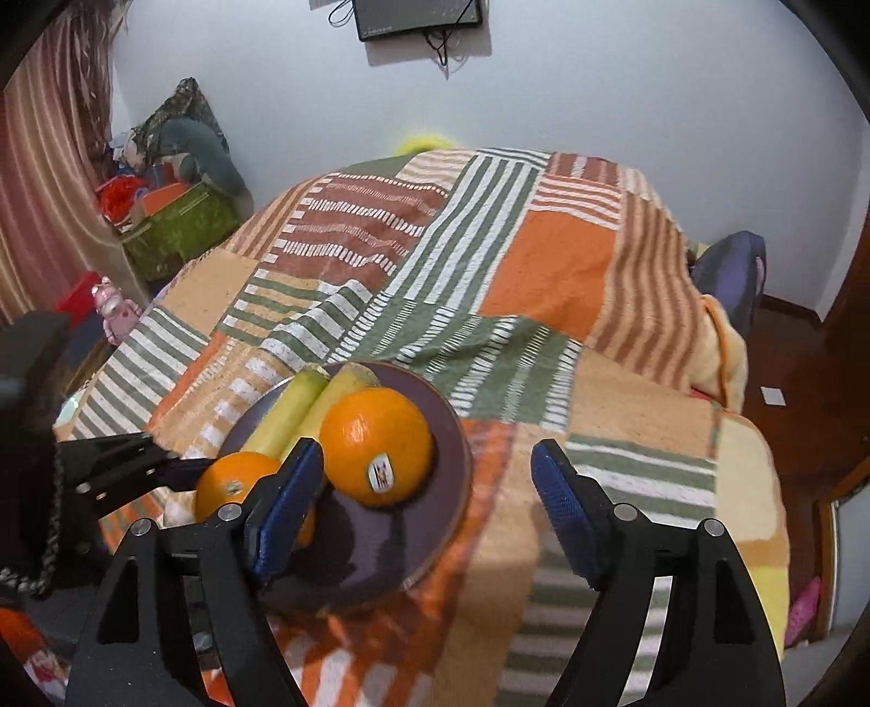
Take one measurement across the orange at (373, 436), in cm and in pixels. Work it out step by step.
Physical size ≈ 6.6 cm
Edge pixels: (362, 390), (390, 504)
Size in pixels = √((390 − 362)² + (504 − 390)²) = 117 px
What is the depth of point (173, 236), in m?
1.04
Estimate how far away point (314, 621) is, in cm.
14.4
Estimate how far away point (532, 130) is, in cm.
88.6
